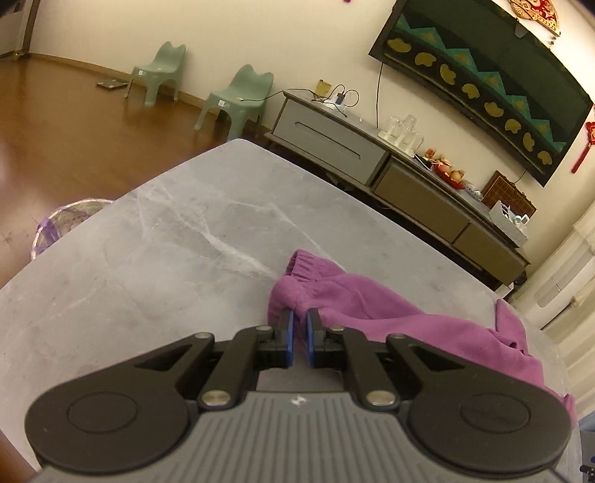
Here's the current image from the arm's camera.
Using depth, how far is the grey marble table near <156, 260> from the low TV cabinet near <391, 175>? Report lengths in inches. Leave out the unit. 51.0
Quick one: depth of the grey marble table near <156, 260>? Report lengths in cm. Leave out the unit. 28.1
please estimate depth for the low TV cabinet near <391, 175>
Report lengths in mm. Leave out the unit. 1342
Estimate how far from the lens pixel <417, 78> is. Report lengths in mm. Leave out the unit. 1255
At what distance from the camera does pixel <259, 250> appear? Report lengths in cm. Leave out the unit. 36.3
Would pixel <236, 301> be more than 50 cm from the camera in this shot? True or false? false
